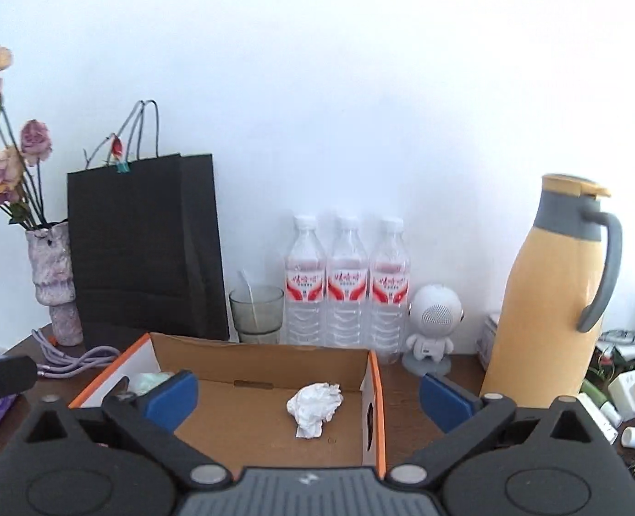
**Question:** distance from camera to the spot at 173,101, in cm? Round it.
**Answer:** Estimated at 50 cm.

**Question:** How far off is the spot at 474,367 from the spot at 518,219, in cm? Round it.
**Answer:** It comes to 25 cm.

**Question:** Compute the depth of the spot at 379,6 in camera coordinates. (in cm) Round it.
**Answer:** About 43 cm.

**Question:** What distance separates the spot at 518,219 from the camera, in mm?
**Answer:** 487 mm, roughly.

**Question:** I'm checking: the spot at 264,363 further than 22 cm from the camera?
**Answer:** Yep.

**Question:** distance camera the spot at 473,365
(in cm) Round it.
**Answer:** It's roughly 51 cm from the lens.

